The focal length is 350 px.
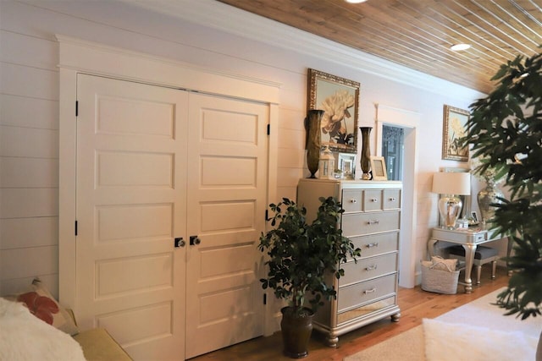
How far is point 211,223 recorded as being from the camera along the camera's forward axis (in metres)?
2.80

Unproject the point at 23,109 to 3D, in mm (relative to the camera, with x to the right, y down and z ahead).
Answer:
(-1423, -409, 2039)

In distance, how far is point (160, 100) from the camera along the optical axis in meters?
2.51

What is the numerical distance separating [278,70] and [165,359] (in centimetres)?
249

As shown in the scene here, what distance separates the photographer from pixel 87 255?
227 cm

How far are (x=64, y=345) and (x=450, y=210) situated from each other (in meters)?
4.47

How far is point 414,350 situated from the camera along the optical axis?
114 inches

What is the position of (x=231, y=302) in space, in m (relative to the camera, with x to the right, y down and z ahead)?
(-0.33, 1.01, 2.94)

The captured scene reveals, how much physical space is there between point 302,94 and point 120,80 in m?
1.62

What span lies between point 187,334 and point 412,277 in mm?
3033

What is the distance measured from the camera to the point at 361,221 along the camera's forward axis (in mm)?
3111

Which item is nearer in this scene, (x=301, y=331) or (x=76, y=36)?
(x=76, y=36)

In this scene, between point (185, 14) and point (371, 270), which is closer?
point (185, 14)

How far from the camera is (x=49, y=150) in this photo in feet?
6.97

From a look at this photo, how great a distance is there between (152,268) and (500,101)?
2.30 m

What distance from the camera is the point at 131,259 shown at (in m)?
2.44

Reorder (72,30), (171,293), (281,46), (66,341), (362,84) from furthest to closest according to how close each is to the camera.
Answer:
(362,84) > (281,46) > (171,293) > (72,30) > (66,341)

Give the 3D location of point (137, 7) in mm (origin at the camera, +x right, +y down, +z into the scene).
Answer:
(-895, -1165, 2383)

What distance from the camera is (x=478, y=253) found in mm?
4629

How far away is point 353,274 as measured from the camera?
10.2 feet

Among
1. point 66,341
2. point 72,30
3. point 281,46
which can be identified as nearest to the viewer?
point 66,341

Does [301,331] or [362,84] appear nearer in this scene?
[301,331]

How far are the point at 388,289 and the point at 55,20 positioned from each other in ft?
11.1
